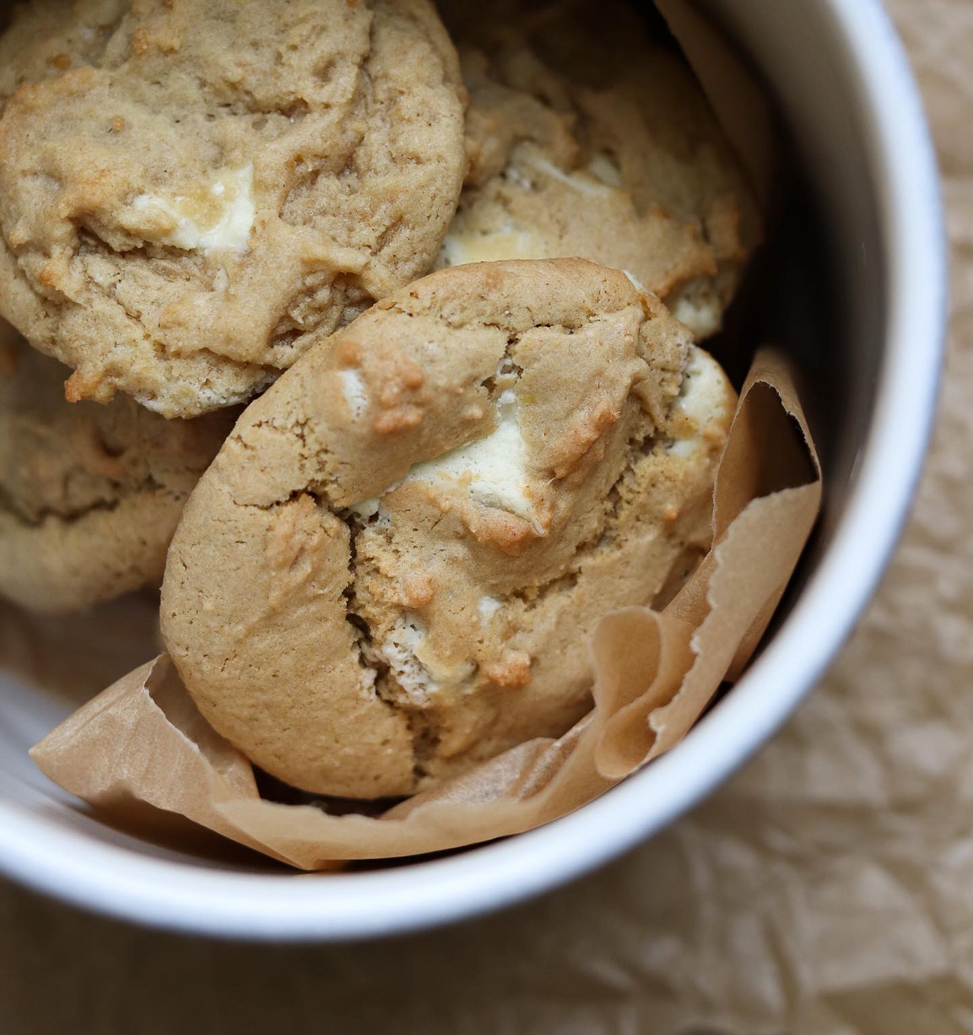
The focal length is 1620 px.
Relative to the camera, the cookie seen at [443, 525] sits at a depth of 0.195 metres.
Between the brown parchment paper liner seen at [529, 774] and the white chocolate chunk seen at [488, 467], the distance is 0.039 metres.
From the image, the width of the cookie seen at [443, 525] is estimated at 0.074 metres.
